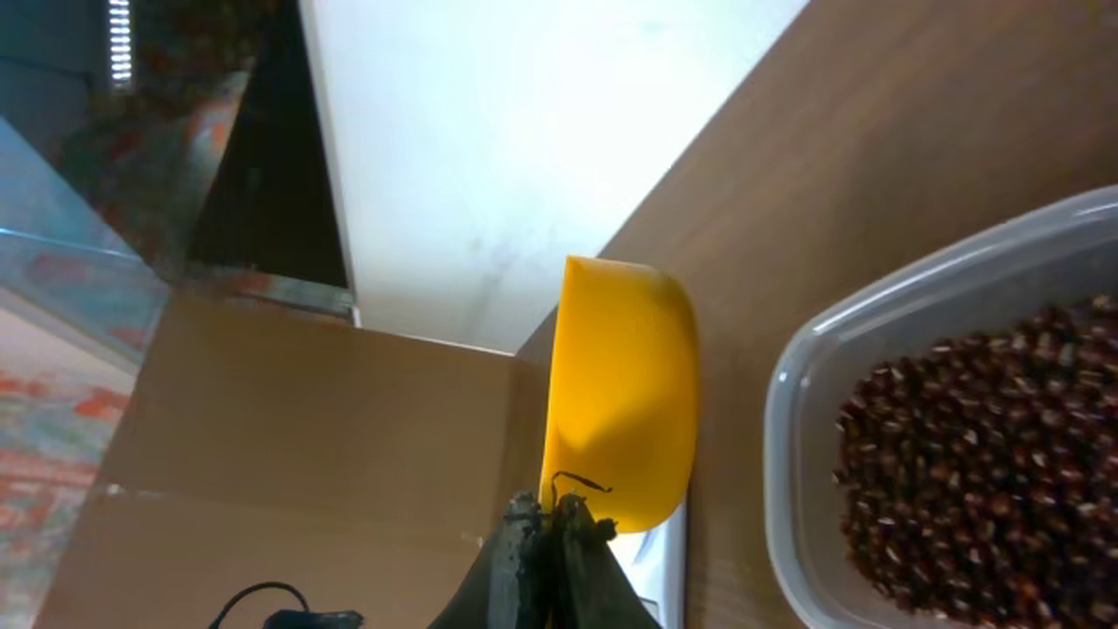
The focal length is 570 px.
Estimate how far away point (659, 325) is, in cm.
11.5
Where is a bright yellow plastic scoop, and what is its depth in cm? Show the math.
Pixel: (622, 404)
Endpoints: (551, 389), (697, 404)
Apparent size = sqrt((697 - 551)^2 + (404 - 389)^2) = 147 px
Real size ≈ 2.9 cm
Distance = focal length * real size / apparent size = 570 * 2.9 / 147 = 11.2 cm
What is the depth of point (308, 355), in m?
1.220
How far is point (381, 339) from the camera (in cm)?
127.3
